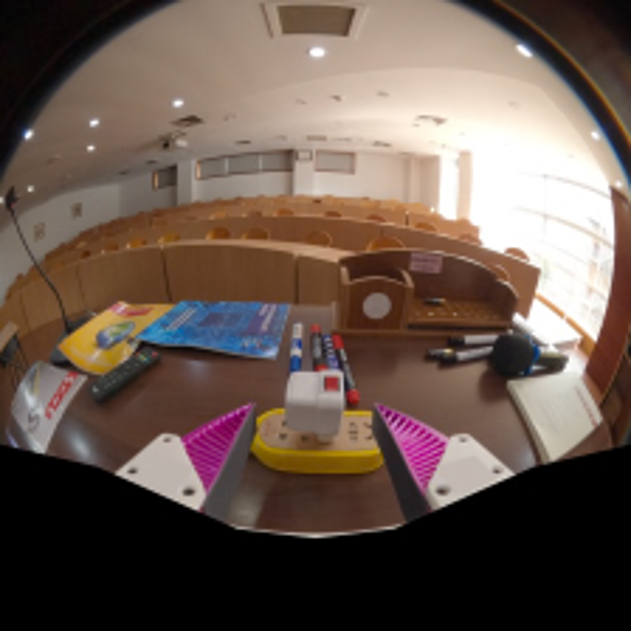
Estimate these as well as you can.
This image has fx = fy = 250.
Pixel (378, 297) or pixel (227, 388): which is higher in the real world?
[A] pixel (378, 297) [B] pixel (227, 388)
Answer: [A]
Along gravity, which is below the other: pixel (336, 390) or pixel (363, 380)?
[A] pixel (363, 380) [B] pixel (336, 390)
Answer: [A]
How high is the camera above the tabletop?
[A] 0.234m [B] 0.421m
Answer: [A]
